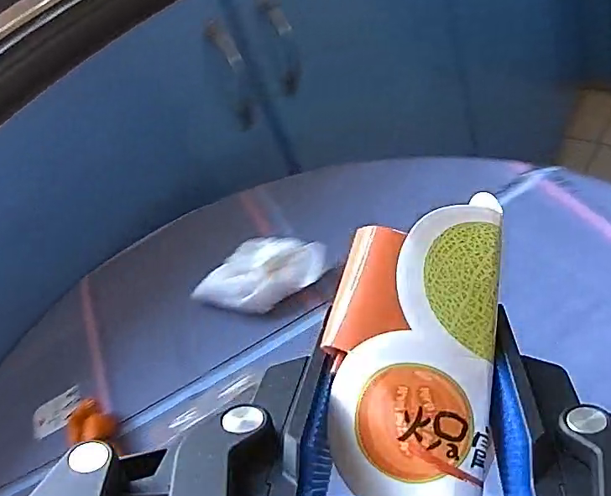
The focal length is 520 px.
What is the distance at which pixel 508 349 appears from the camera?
0.094m

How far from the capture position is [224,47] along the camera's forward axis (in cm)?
44.2

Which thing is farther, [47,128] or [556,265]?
[47,128]

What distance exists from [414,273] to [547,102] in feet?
3.743

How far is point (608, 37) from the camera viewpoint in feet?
3.798

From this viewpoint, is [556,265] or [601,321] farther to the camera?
[556,265]

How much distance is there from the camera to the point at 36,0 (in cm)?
71.8

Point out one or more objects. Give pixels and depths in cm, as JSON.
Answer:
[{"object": "crumpled white tissue", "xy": [262, 272], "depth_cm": 29.8}, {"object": "orange scrap", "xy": [90, 423], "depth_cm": 26.5}]

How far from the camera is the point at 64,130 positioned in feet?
1.183

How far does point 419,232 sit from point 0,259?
35.7 cm

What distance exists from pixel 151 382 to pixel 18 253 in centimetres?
15.8

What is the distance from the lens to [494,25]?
0.791 metres

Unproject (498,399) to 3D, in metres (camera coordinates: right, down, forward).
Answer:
(0.034, 0.028, 0.087)

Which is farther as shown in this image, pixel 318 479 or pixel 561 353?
pixel 561 353

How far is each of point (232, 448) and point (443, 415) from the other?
0.117ft

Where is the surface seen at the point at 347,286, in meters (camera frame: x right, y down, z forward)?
(0.008, 0.008, 0.103)

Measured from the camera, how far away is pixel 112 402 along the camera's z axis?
0.985 feet

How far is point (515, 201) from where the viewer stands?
0.989ft
